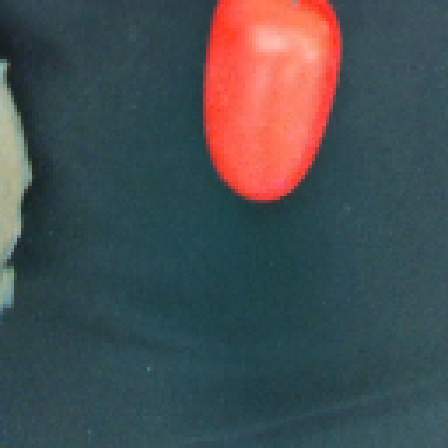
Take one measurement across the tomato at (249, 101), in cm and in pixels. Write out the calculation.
Real span ~ 4.5 cm
Edges: (204, 101), (330, 101)
Apparent span = 330 - 204 = 126 px
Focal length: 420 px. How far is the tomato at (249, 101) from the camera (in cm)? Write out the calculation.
Depth = focal length * real span / apparent span = 420 * 4.5 / 126 = 15.0 cm
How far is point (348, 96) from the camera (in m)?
0.184
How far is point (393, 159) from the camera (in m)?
0.194
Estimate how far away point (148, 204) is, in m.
0.202
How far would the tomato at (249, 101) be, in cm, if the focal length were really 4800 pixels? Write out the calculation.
Depth = focal length * real span / apparent span = 4800 * 4.5 / 126 = 171.4 cm
